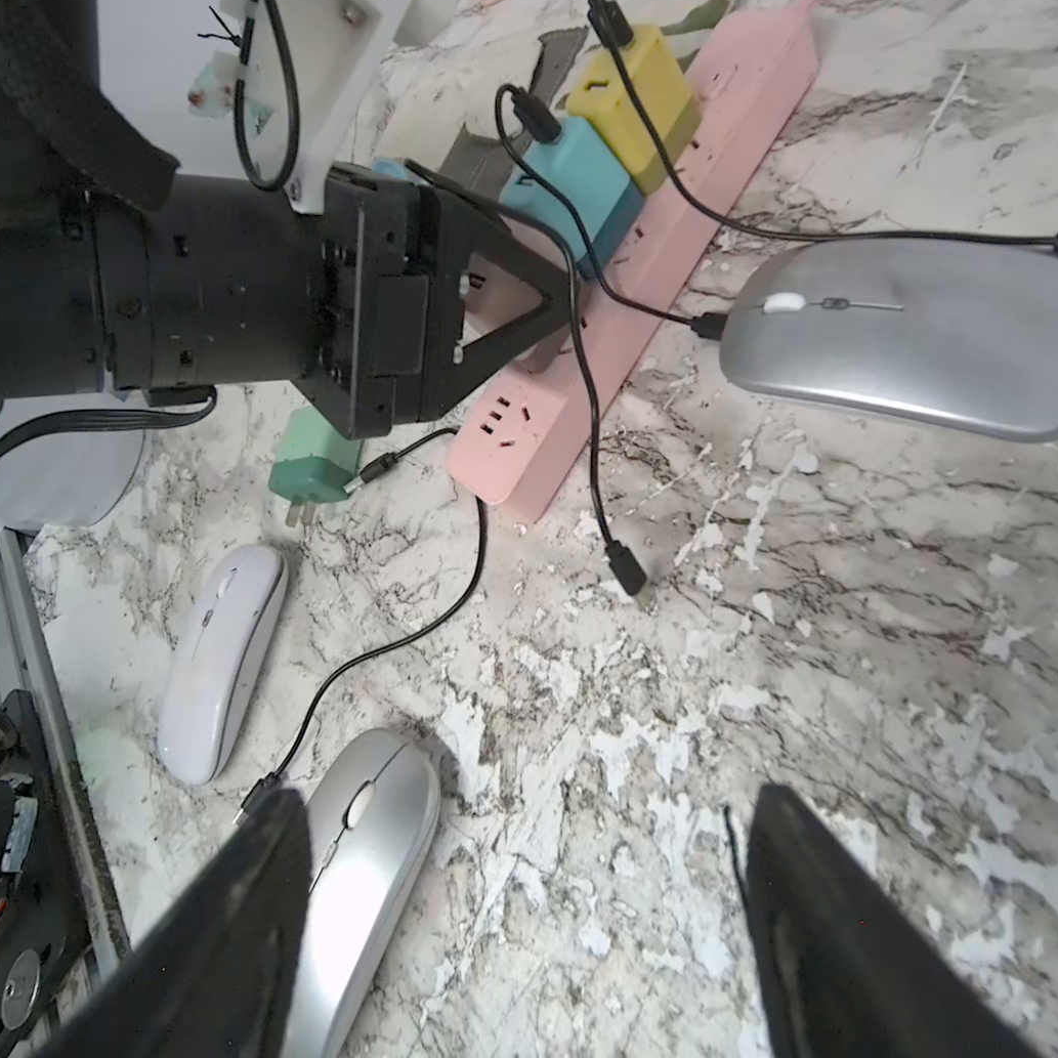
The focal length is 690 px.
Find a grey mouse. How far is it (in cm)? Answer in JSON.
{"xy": [929, 330], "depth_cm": 20.9}
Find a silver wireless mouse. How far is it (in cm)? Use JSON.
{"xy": [376, 799], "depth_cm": 25.5}
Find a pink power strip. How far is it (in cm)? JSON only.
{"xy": [519, 440], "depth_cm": 27.5}
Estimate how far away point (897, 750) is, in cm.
18.9
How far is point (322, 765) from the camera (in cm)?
30.4
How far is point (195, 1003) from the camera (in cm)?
6.6
